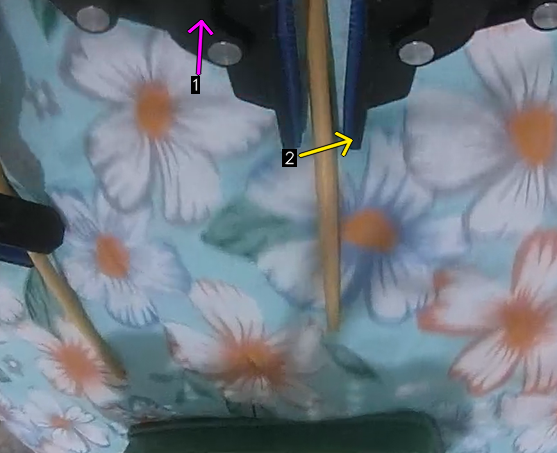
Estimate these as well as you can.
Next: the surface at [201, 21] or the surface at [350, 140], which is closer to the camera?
surface at [201, 21]
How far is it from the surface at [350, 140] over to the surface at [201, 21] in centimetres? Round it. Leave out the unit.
6
